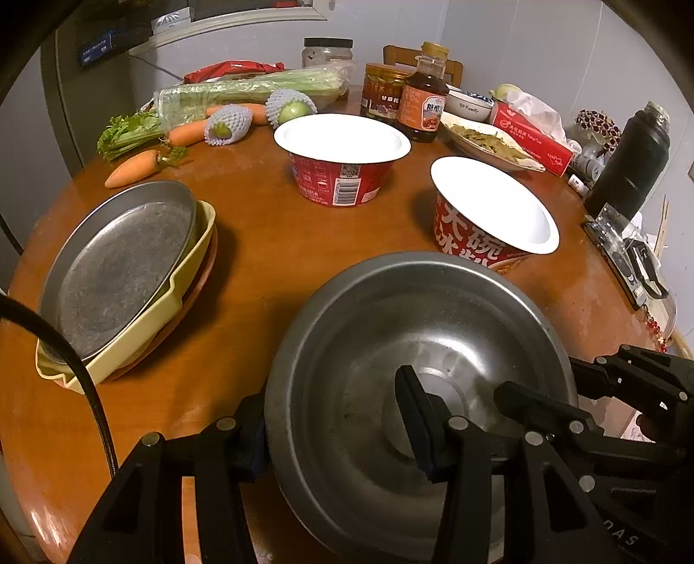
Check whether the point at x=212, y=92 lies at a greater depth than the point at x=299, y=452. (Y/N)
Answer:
Y
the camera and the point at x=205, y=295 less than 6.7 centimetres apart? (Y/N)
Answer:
N
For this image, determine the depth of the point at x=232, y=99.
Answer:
About 26.0 centimetres
